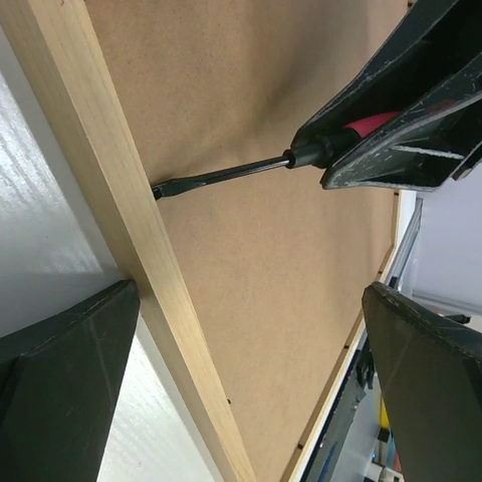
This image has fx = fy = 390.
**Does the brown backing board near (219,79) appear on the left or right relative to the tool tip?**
left

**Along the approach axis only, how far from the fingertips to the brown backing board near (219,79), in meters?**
Roughly 0.079 m ahead of the tips.

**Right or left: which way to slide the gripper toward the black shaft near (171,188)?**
From what I can see, left.

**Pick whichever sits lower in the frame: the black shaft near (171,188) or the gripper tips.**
The gripper tips are lower in the frame.

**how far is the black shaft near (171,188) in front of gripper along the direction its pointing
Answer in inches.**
Something like 1.2 in.

